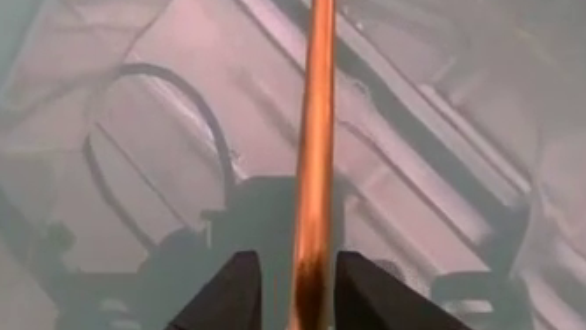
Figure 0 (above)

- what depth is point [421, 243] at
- Approx. 4.9 inches.
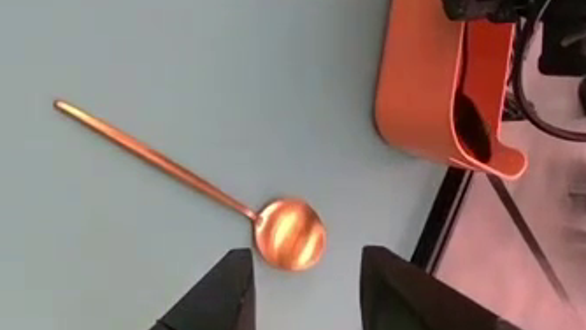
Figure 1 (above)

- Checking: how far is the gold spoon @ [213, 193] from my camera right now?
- Approx. 14.0 inches.
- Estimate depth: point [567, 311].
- Approx. 134.8 inches.
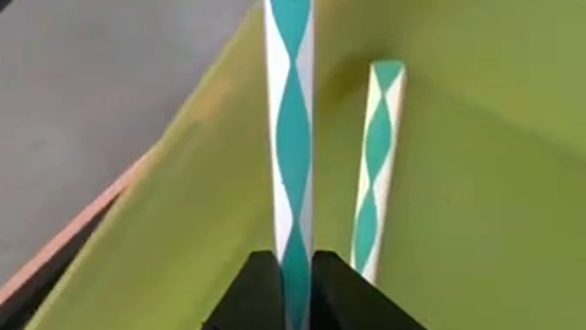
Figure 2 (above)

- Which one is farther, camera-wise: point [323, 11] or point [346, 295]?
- Point [323, 11].
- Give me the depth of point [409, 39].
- Approx. 6.6 inches.
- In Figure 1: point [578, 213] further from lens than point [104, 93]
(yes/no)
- Yes.
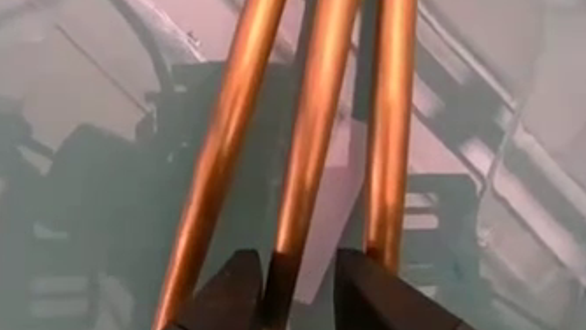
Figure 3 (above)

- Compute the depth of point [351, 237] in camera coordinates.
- Approx. 4.8 inches.
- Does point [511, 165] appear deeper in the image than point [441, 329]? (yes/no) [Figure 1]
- Yes.
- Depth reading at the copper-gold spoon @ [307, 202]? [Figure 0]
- Approx. 4.8 inches.
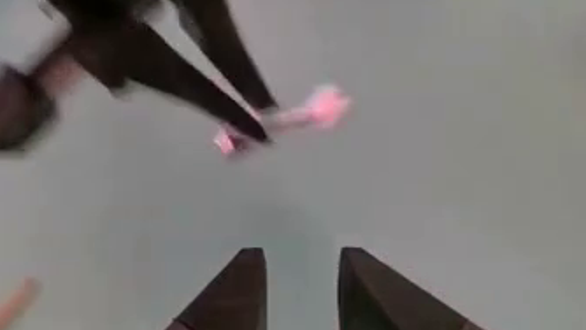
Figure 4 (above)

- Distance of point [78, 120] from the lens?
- Approx. 16.9 inches.
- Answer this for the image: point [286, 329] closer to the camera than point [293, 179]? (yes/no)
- Yes.
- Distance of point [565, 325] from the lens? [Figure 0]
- Approx. 4.8 inches.
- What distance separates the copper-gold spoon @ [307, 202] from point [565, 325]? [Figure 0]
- Approx. 2.4 inches.
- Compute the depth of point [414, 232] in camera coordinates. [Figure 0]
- Approx. 4.9 inches.
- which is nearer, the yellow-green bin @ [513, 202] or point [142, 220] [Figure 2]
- Point [142, 220].
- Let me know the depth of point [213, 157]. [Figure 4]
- Approx. 14.9 inches.
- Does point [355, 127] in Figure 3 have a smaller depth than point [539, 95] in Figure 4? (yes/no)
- Yes.
